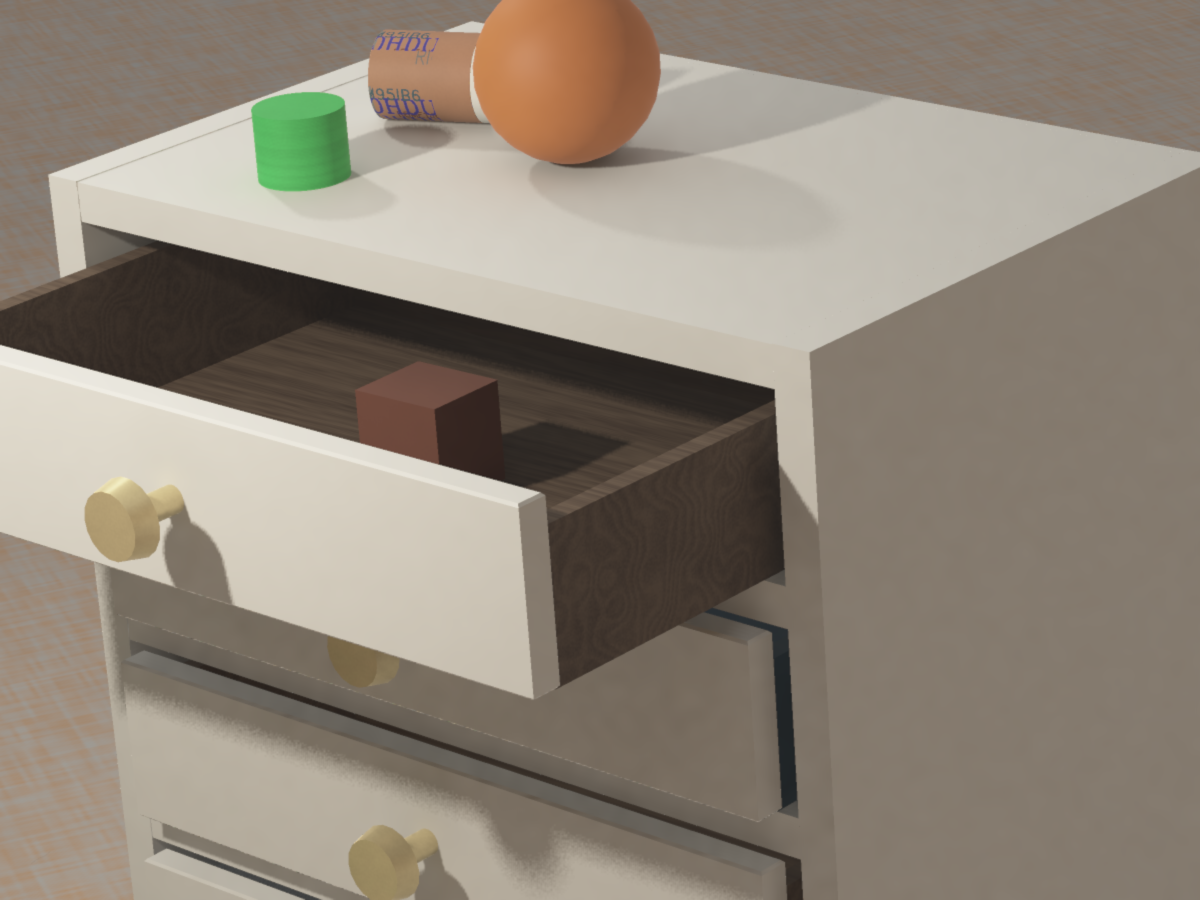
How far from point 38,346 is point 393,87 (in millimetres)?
164

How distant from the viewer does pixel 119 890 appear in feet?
6.607

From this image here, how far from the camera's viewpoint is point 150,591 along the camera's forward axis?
1.618 meters

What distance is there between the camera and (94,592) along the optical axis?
2344 mm

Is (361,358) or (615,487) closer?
(615,487)

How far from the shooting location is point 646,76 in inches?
60.86

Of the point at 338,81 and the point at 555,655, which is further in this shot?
the point at 338,81

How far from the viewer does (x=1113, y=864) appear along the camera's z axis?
1564 mm

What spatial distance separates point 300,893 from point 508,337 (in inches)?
9.83

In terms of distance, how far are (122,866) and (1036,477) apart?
69.1cm

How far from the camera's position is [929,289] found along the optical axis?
1.419m

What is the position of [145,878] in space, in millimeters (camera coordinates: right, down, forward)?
(-175, 165, 1696)

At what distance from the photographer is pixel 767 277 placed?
1.442 metres

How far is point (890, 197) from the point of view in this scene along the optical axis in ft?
4.958

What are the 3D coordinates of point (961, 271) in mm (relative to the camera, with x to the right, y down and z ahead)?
(118, -58, 1434)

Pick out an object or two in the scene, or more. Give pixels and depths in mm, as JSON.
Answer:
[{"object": "ball", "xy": [566, 76], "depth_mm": 1530}, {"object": "block", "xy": [435, 418], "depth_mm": 1474}]

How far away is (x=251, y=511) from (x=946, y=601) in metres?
0.233

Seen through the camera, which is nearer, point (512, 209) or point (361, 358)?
point (512, 209)
